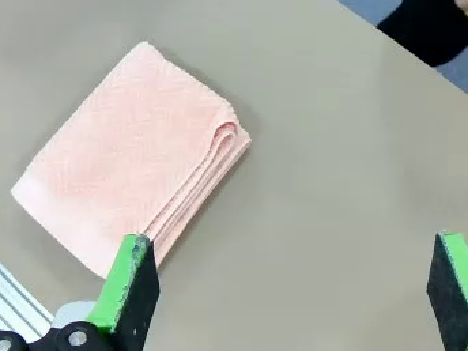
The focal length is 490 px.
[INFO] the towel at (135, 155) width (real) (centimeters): 26.0
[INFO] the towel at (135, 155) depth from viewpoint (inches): 22.8
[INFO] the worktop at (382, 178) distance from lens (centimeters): 64.8
